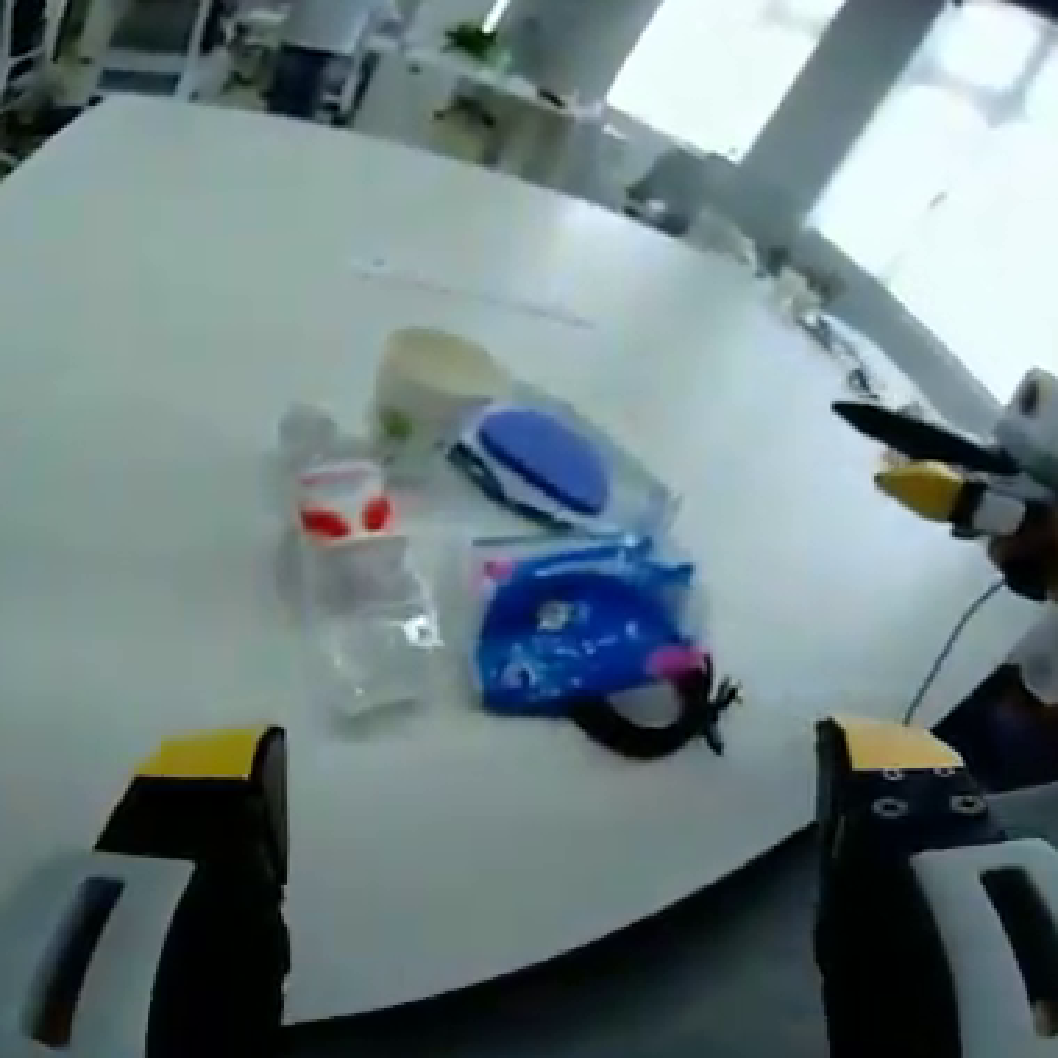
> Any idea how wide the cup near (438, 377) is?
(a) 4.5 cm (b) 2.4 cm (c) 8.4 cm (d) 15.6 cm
(c)
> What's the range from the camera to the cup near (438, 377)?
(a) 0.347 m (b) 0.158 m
(a)
